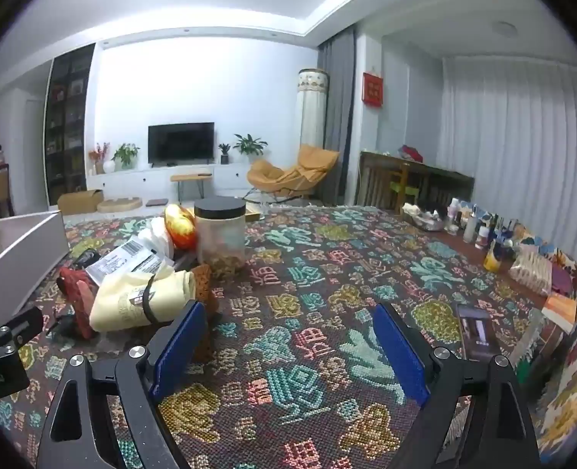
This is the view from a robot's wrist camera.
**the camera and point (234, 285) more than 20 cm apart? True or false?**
true

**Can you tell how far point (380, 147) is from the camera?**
256.2 cm

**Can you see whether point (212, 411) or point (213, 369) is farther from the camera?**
point (213, 369)

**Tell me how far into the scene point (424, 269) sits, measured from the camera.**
44.8 cm

